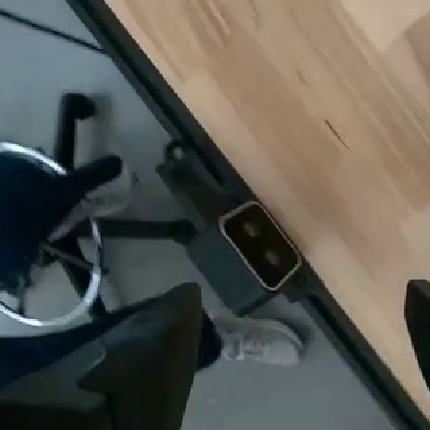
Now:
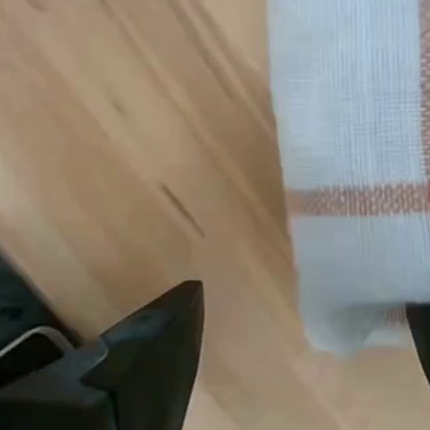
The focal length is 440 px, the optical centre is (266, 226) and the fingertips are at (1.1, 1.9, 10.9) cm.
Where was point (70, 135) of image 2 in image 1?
[273, 95]
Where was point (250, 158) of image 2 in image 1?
[377, 102]
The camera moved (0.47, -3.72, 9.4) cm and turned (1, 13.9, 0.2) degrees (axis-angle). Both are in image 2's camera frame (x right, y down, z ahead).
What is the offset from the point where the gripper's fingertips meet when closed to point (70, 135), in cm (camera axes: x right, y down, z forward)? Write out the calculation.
In image 1: (273, 95)
Lens distortion: small
Corrected for the turn = (273, 95) rotated by (-1, -13.9, -0.2) degrees = (164, 100)
Parallax in x = 164 - 70 = 94 px
Pixels from centre = 164 - 266 = -102 px
Depth = (focal length * move right - pixels from centre * move ahead) / parallax = (440 * 0.47 - (-102) * 9.4) / 94 = (206.8 - (-958.8)) / 94 = 1165.6 / 94 = 12.4 cm
Right of the camera = (x - centre x) * depth / focal length = (70 - 266) * 12.4 / 440 = -5.5 cm
Down from the camera = (y - centre y) * depth / focal length = (135 - 226) * 12.4 / 440 = -2.6 cm
Offset = (right, down, depth) - fingertips = (-5.5, -2.6, 12.4) - (1.1, 1.9, 10.9) = (-6.6, -4.5, 1.5) cm
Would the fingertips close on that exact spot? no
